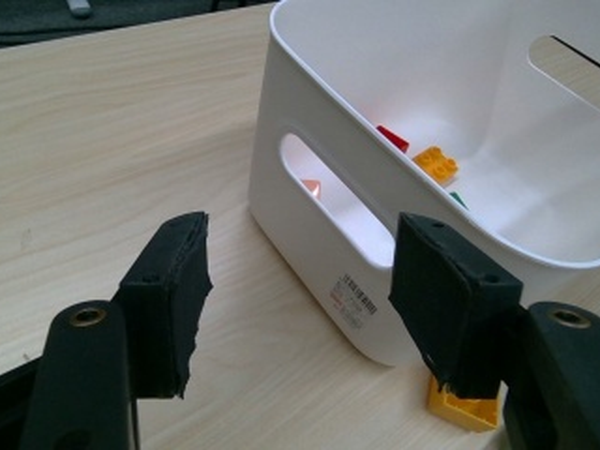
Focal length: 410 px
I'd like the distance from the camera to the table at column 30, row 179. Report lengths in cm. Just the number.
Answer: 28.2
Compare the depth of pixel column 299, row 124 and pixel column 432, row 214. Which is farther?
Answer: pixel column 299, row 124
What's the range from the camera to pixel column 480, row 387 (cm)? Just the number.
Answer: 7.7
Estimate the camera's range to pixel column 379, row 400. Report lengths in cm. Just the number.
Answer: 24.9
